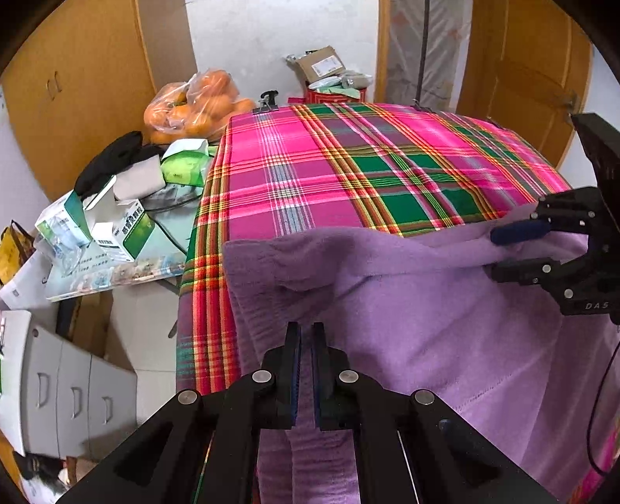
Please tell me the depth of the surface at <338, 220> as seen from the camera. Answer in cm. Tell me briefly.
Roughly 20.6 cm.

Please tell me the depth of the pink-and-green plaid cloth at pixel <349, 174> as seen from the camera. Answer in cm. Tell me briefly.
Roughly 25.0 cm.

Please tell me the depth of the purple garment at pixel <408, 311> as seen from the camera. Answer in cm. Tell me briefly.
Roughly 13.5 cm.

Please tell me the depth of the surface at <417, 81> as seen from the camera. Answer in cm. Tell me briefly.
Roughly 129.1 cm.

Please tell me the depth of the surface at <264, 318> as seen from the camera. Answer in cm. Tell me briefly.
Roughly 13.8 cm.

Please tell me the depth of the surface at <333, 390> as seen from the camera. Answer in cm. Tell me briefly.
Roughly 7.0 cm.

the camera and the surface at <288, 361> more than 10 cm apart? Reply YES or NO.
NO

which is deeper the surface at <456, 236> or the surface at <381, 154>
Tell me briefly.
It's the surface at <381, 154>.

